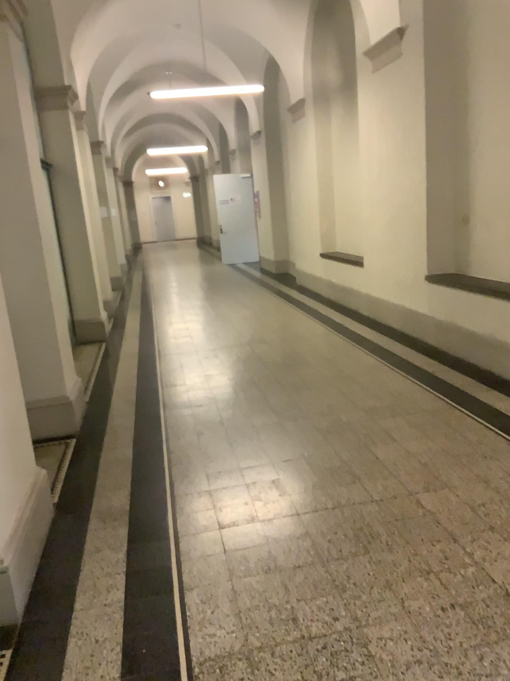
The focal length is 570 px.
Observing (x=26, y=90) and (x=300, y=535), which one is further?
(x=26, y=90)

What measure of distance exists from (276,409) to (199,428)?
610mm

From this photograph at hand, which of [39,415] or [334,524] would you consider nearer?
[334,524]

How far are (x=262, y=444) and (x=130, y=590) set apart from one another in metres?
1.47

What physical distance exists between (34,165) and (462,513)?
11.1 ft

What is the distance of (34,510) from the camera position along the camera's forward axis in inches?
106

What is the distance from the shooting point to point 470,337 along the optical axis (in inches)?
196

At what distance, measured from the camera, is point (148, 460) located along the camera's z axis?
11.7 feet

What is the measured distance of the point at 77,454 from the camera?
3750mm

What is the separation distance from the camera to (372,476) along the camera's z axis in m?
3.13

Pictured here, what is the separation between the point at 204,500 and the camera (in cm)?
302

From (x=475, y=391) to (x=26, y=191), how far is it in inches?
138

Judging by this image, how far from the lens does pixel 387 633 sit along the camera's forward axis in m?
2.02

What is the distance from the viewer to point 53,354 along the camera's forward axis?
13.3 feet

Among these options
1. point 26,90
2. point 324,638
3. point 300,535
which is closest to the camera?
point 324,638

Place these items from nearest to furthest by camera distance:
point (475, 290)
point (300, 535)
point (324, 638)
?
point (324, 638), point (300, 535), point (475, 290)

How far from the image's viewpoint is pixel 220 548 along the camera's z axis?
259 cm

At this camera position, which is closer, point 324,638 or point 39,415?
point 324,638

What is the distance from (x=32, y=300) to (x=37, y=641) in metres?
2.40

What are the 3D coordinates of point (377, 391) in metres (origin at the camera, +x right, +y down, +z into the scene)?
(0.97, 0.46, 4.49)

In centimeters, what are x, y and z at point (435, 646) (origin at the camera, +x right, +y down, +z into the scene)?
(62, 107, 194)

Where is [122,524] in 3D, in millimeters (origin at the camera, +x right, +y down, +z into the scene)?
(-667, 967, 2887)

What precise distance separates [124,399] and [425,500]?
2695 mm
